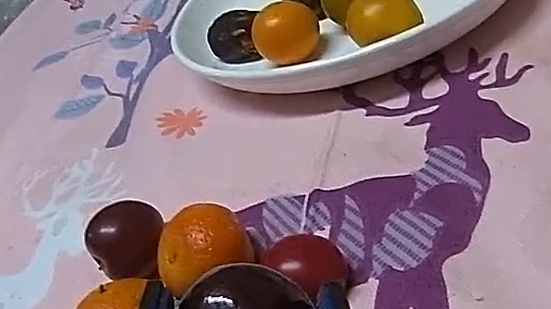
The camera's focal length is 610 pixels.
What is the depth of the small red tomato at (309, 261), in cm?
22.9
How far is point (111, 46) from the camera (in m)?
0.538
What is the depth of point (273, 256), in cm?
22.6
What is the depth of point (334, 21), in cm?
35.8
